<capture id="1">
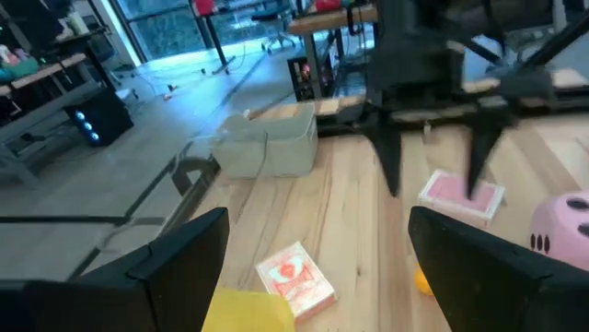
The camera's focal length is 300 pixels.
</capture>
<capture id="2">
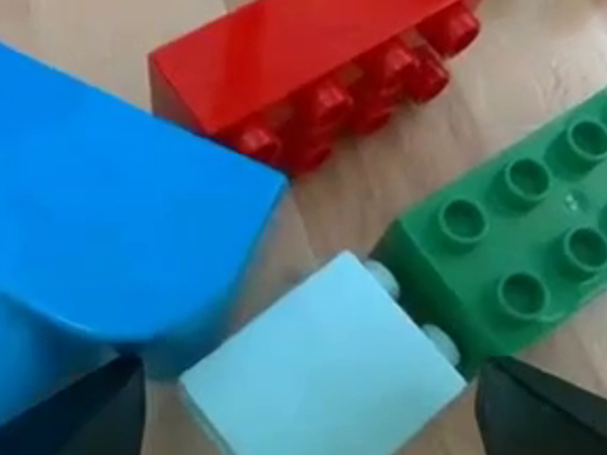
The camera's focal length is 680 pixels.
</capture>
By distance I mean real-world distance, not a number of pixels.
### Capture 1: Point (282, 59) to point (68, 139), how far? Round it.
It's about 2.8 m.

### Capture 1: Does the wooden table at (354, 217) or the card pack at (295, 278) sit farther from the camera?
The wooden table, I'd say.

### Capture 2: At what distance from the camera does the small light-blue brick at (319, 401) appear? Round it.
About 0.1 m.

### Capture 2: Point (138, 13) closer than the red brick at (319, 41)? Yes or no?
No

